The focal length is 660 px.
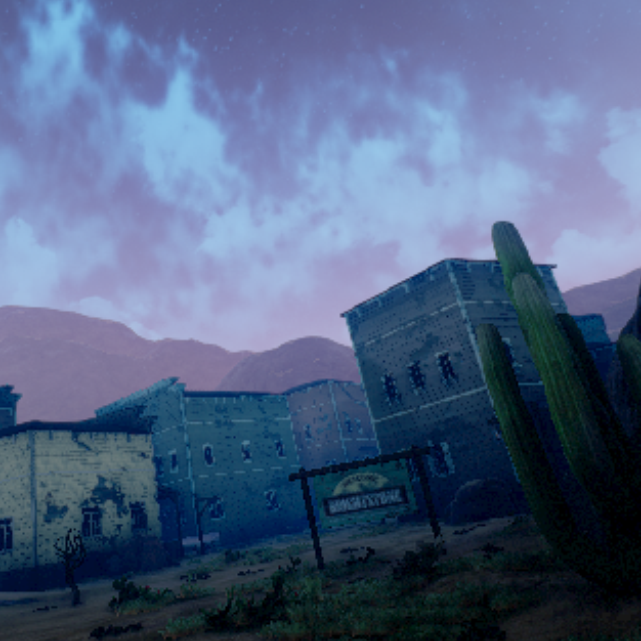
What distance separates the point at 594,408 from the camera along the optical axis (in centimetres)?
807

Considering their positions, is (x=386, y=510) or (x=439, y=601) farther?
(x=386, y=510)

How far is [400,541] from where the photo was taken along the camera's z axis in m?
22.5

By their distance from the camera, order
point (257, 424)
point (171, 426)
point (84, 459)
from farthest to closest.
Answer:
point (257, 424) → point (171, 426) → point (84, 459)

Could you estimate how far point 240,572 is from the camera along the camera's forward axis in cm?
2026

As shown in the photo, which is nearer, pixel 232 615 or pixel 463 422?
pixel 232 615

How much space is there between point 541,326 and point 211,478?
49.4m

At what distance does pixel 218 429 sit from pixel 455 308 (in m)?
28.9

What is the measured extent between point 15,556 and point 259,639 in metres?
27.3

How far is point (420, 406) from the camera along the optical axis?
35234 mm

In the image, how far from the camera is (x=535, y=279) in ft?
27.6

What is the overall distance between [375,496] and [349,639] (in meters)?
8.23

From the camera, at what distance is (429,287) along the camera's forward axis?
113ft

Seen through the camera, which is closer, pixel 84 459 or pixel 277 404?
pixel 84 459

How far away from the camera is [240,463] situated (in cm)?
5680

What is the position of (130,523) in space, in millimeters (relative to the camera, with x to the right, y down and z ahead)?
(-10888, 11065, 37940)

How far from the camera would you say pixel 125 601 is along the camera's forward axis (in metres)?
16.3

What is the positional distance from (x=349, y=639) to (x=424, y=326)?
27.2 metres

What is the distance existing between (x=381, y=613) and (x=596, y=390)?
3625mm

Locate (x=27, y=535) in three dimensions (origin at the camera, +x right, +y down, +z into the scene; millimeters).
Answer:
(-14033, 10045, 31528)

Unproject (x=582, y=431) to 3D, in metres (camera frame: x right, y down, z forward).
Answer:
(2.53, 1.01, 7.42)

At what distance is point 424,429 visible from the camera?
3514 cm

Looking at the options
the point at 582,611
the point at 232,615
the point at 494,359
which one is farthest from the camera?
the point at 232,615
